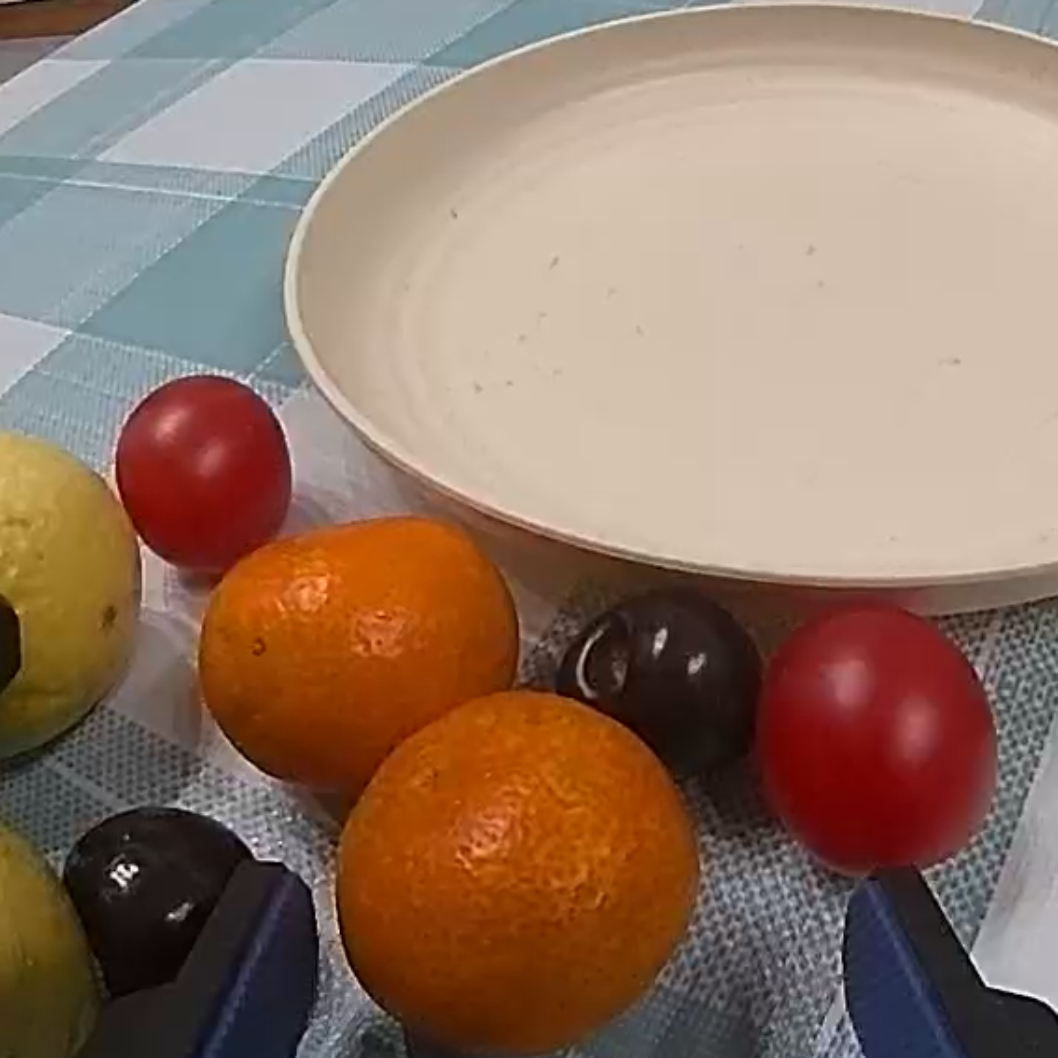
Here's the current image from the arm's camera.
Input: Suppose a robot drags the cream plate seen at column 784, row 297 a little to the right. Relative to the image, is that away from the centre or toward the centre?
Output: away from the centre
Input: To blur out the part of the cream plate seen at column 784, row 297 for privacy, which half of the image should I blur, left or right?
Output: right
